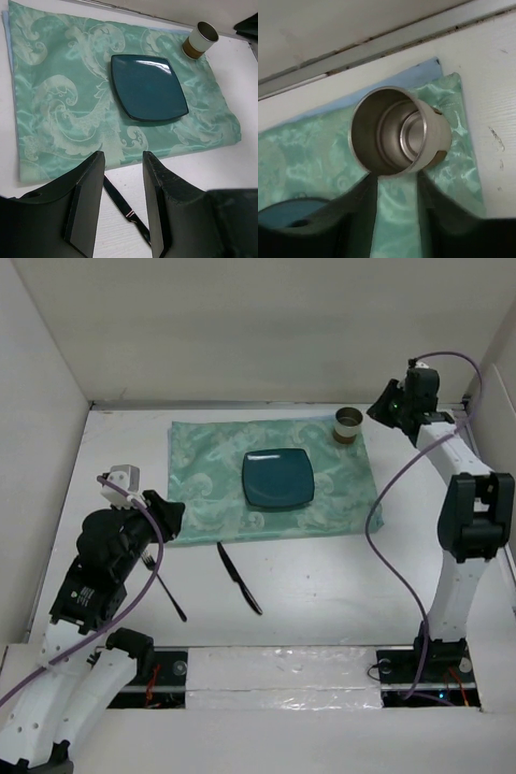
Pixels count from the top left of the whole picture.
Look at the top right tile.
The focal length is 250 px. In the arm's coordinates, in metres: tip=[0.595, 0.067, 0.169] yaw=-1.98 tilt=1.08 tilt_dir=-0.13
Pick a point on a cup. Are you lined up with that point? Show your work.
Cup: at (398, 131)
Spot straight below the gripper: (458, 175)
Offset right in the image ≈ -0.058 m
Offset up in the image ≈ 0.048 m
Image right, in the arm's axes = (cos(yaw), sin(yaw)) = (cos(-1.98), sin(-1.98)) = (-0.398, -0.917)
Image up, in the arm's axes = (-sin(yaw), cos(yaw)) = (0.917, -0.398)
Move = offset right · image right + offset up · image up = -0.058 · (-0.398, -0.917) + 0.048 · (0.917, -0.398) = (0.067, 0.034) m
Target = tip + move = (0.595, 0.067) + (0.067, 0.034) = (0.662, 0.101) m
Length of the move = √(0.067² + 0.034²) = 0.075 m
Lined up (within 0.02 m)? 0.075 ≥ 0.02, so no
